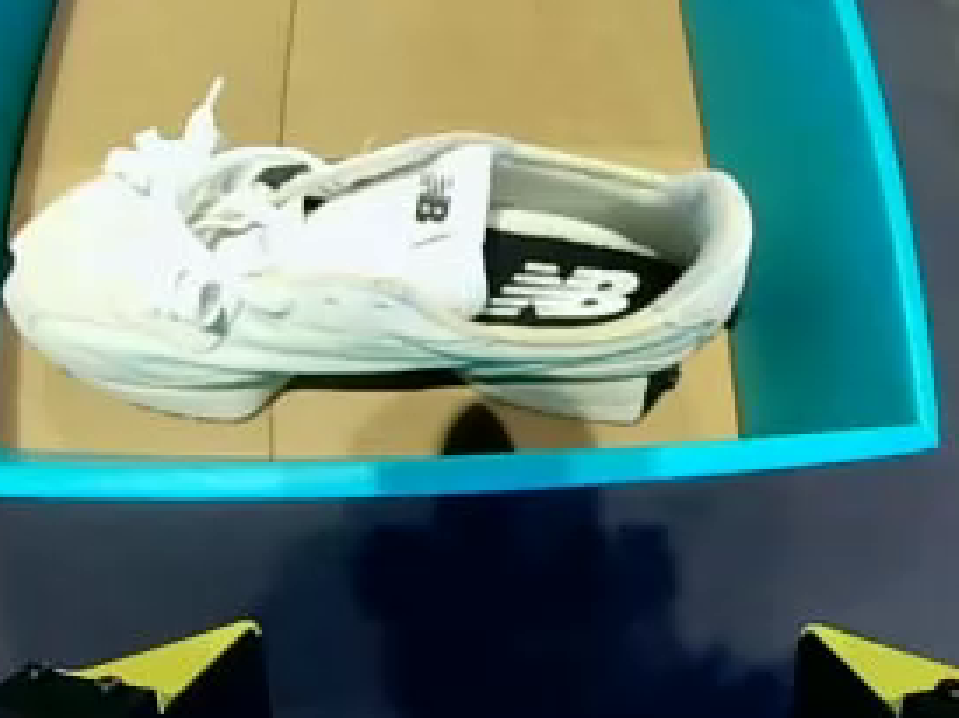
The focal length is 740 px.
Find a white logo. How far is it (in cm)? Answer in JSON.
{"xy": [544, 295], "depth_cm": 26.3}
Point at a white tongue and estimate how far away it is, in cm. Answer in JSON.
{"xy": [411, 229], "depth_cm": 20.9}
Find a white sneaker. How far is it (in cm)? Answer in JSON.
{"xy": [201, 278], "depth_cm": 21.1}
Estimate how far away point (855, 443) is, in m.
0.200
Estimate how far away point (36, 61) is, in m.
0.296
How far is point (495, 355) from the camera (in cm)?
22.6
